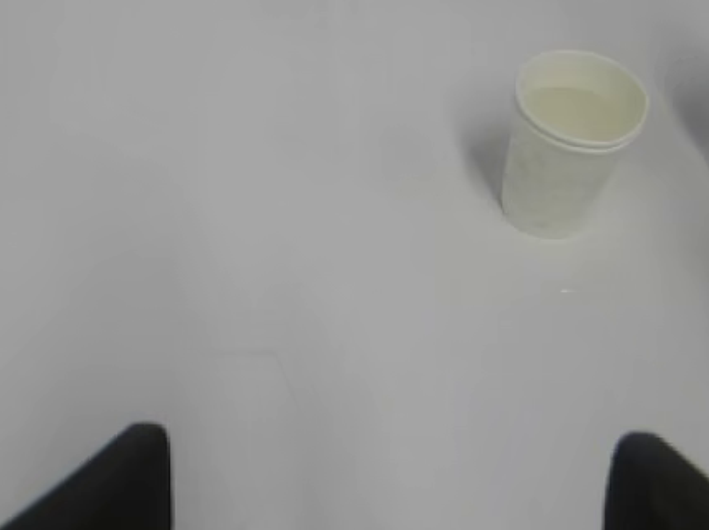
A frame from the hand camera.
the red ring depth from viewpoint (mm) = not in frame
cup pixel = column 572, row 144
